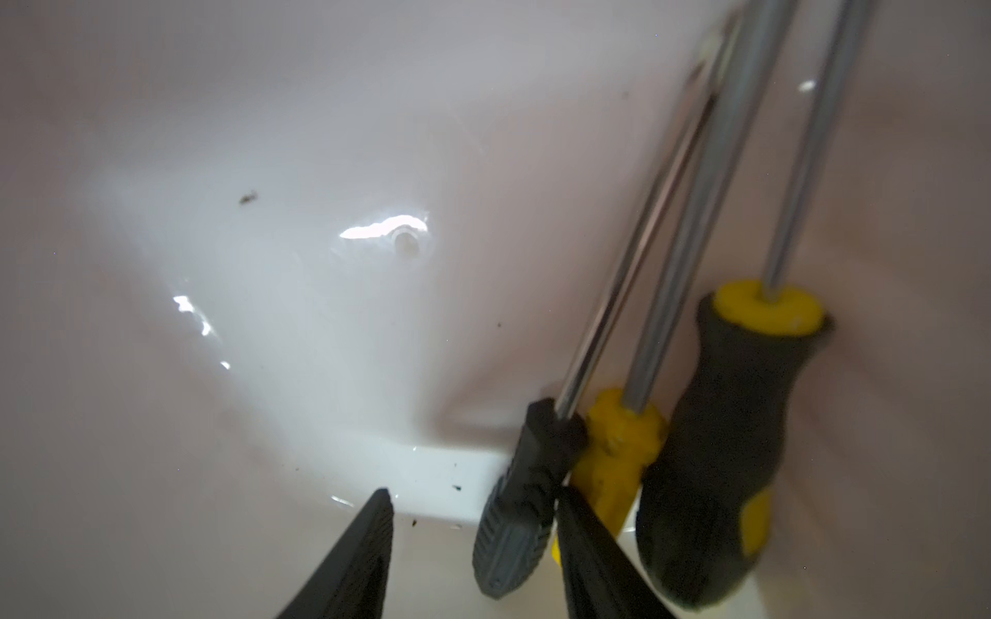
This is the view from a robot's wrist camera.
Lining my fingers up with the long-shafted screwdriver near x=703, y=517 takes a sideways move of five centimetres right.
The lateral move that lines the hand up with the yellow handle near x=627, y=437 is four centimetres right.
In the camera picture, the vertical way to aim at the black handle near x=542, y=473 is up.
